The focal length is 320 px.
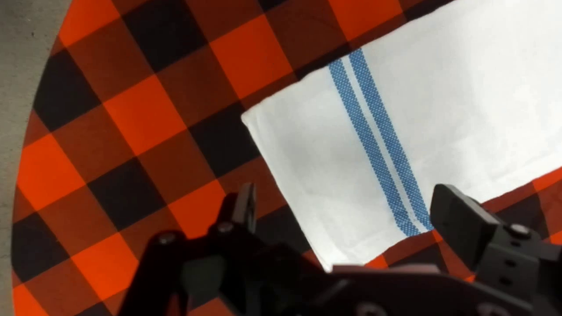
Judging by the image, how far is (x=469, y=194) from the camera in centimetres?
23.5

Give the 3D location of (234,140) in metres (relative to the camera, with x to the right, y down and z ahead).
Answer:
(-0.033, -0.013, 0.225)

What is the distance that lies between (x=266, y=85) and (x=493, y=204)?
191mm

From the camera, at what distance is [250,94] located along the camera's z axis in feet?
0.72

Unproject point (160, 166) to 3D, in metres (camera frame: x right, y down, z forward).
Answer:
(-0.085, 0.006, 0.227)

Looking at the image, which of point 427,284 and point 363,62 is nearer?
point 427,284

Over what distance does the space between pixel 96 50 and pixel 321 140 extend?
159mm

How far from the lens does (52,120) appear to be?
0.22 m

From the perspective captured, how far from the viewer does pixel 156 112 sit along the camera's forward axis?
8.62 inches

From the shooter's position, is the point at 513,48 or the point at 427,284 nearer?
the point at 427,284

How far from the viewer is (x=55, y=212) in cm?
23.2

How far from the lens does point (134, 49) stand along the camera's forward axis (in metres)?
0.21

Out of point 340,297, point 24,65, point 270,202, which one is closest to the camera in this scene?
point 340,297

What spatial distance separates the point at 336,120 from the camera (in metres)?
0.22

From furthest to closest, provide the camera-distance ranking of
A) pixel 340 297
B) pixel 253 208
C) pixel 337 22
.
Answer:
pixel 337 22 → pixel 253 208 → pixel 340 297

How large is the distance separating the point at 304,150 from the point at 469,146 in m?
0.12

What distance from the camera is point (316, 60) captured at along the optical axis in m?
0.22

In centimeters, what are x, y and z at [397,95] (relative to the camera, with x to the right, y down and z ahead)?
(8.0, -4.3, 22.0)

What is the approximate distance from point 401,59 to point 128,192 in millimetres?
210

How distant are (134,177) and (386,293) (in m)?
0.19

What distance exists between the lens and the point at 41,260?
0.24 m

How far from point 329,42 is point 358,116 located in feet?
0.17

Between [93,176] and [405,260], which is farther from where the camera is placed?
[405,260]
